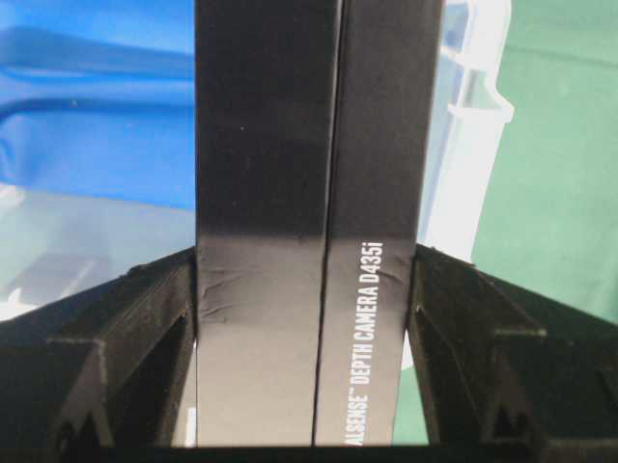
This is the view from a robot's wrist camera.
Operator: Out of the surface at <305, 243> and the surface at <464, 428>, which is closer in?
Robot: the surface at <464, 428>
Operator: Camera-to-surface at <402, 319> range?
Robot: 14.4 cm
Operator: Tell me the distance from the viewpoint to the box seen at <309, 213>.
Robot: 13.4 cm
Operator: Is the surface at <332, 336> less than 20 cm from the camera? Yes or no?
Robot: yes
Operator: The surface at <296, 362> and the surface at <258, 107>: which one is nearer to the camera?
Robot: the surface at <258, 107>
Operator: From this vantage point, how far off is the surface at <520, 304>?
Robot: 10.6 cm
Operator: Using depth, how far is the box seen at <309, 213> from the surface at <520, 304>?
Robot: 4.8 cm
